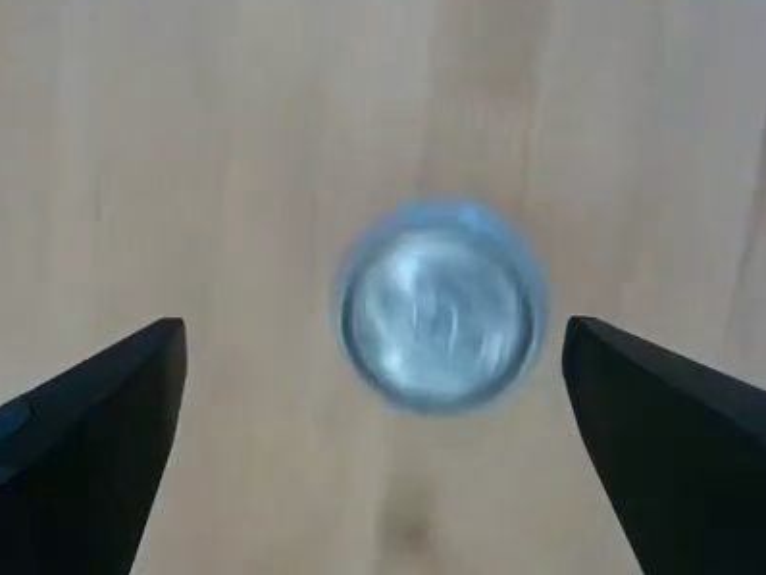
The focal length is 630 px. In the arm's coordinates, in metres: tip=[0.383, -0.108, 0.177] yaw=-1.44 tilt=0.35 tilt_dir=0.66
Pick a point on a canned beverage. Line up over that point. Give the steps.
Canned beverage: pixel (443, 287)
Where the gripper would land: (405, 256)
Offset right in the image ≈ 0.018 m
Offset up in the image ≈ -0.015 m
Image right, in the arm's axes = (cos(yaw), sin(yaw)) = (cos(-1.44), sin(-1.44)) = (0.130, -0.991)
Image up, in the arm's axes = (-sin(yaw), cos(yaw)) = (0.991, 0.130)
Move = offset right × image right + offset up × image up = 0.018 × (0.130, -0.991) + (-0.015) × (0.991, 0.130) = (-0.013, -0.020) m
Target = tip + move = (0.383, -0.108) + (-0.013, -0.020) = (0.370, -0.128) m
Distance to move = √((-0.013)² + (-0.020)²) = 0.024 m
Lined up already (within 0.02 m)? 0.024 ≥ 0.02, so no
